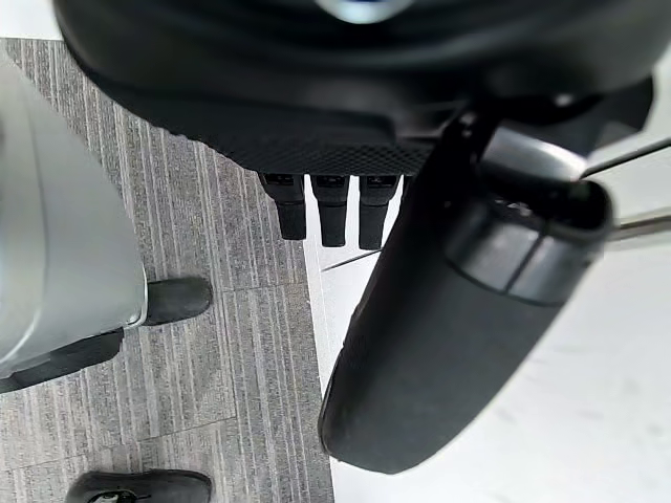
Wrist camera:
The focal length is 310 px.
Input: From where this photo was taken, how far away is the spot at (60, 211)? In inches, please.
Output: ~5.3 in
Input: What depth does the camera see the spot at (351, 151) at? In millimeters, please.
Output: ~76 mm
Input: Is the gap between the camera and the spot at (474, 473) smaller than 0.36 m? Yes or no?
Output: Yes
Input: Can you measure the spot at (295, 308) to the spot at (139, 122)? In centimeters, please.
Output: ~41.1 cm
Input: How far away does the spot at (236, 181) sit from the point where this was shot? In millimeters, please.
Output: ~568 mm
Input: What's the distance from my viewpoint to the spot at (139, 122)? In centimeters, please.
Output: ~52.1 cm
